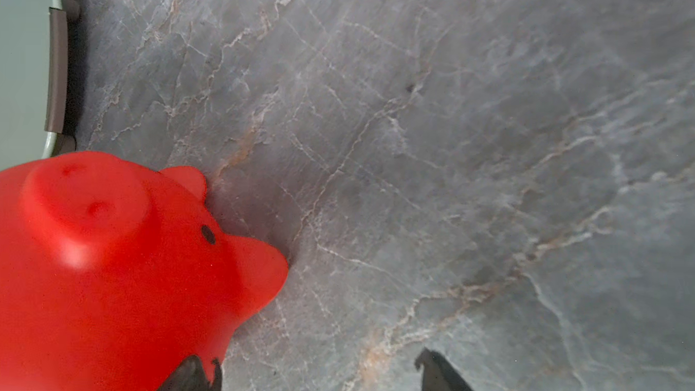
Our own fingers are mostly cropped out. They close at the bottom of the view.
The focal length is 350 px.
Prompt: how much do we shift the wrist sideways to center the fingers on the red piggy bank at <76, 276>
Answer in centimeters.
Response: left: 6.0

